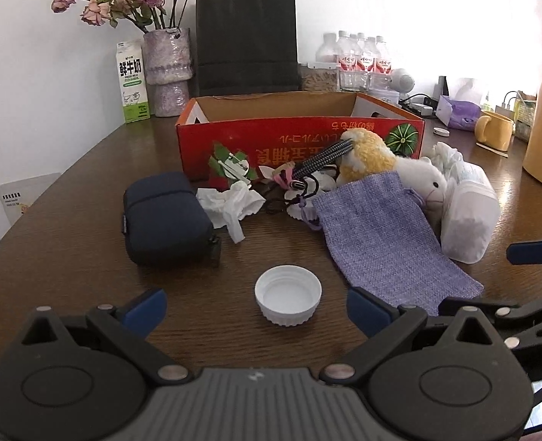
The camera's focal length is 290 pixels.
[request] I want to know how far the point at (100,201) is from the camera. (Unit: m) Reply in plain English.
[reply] 0.311 m or so.
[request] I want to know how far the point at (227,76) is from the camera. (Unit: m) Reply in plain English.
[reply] 0.655 m or so.
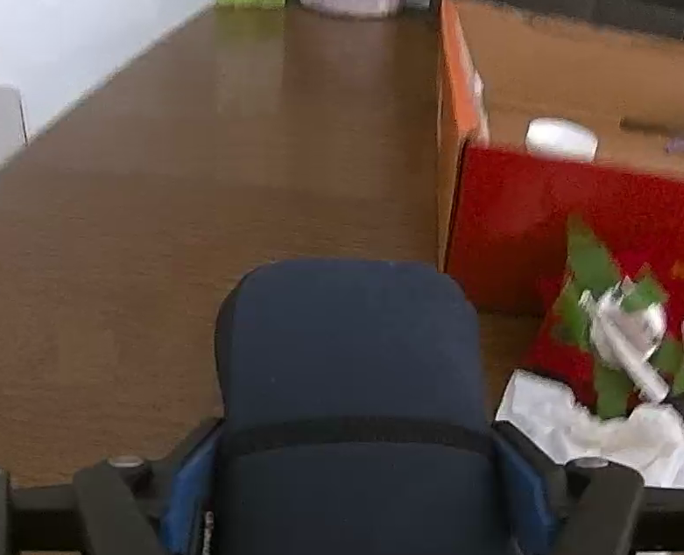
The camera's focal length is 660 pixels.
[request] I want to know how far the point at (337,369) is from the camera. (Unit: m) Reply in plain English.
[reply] 0.143 m or so.
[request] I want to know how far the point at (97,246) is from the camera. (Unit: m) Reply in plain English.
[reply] 0.282 m or so.
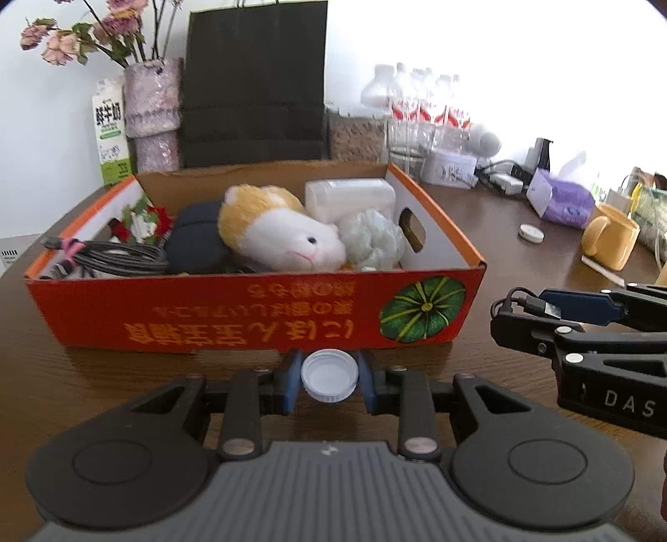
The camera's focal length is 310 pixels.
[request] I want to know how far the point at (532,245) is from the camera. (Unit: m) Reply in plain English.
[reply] 0.375 m or so.
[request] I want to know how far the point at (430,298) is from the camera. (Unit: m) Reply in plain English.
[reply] 0.190 m or so.
